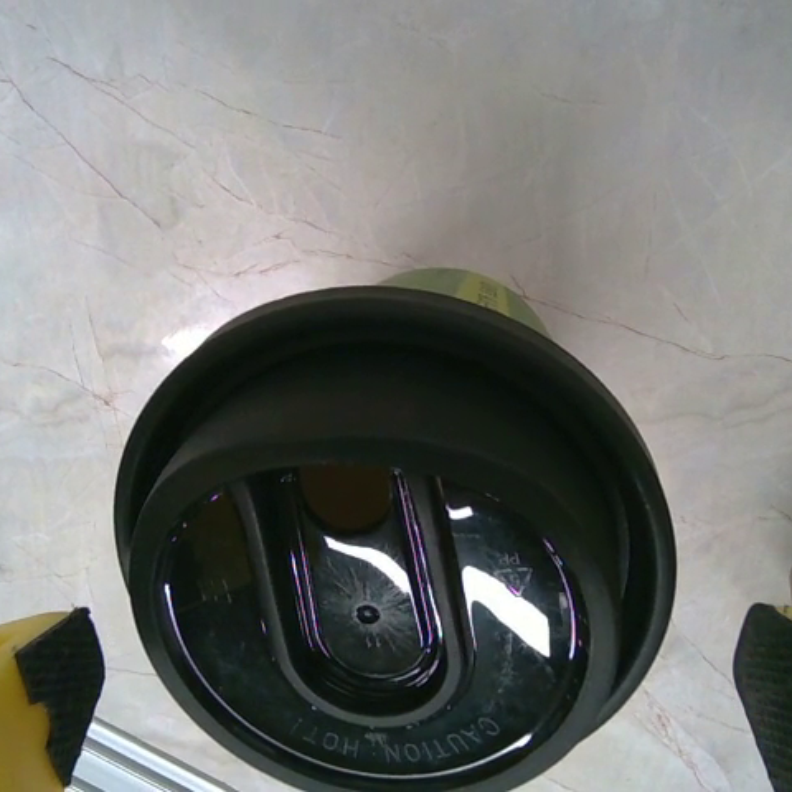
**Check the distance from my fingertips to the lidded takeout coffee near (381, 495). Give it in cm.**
2.4 centimetres

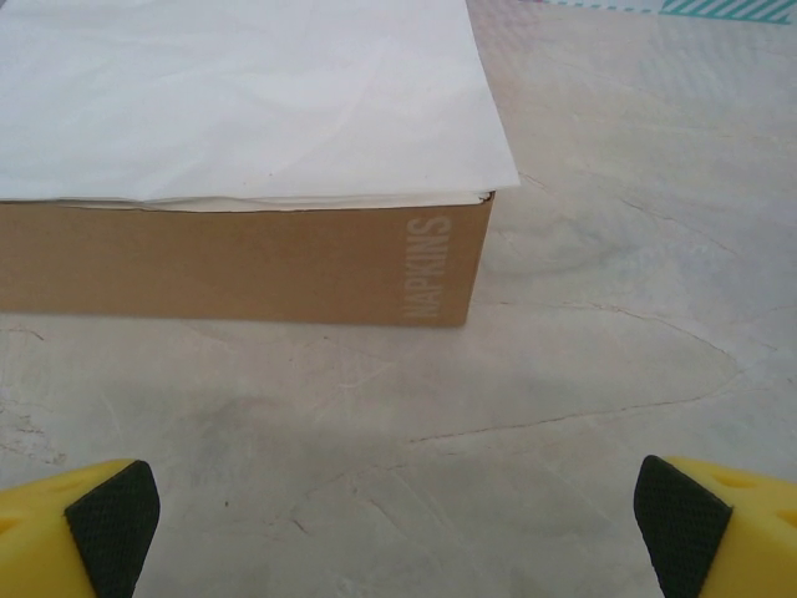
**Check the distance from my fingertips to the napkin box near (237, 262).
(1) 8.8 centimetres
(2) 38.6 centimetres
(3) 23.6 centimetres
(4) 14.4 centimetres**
(1) 8.8 centimetres

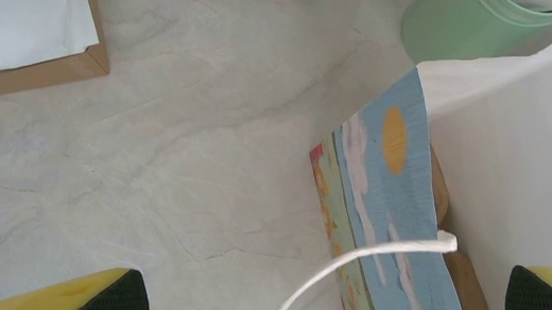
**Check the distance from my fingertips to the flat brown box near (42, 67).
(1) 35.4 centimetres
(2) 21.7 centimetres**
(1) 35.4 centimetres

